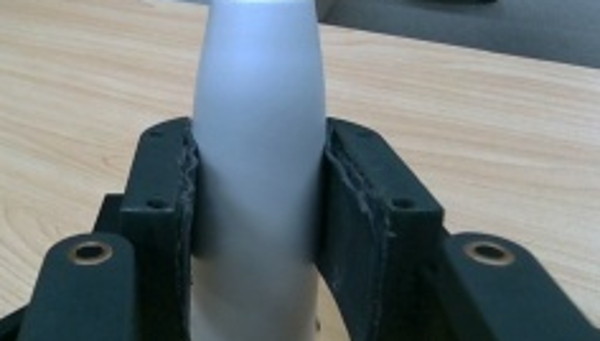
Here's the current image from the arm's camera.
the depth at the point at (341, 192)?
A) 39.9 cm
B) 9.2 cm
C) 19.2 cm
B
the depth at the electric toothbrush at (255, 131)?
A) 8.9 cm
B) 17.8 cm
A
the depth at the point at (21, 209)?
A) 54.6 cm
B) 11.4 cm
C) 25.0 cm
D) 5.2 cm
C
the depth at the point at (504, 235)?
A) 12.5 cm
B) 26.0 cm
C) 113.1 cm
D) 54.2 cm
B
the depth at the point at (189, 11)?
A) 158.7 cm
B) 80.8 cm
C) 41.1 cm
C
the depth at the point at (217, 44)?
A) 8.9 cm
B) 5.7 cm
A
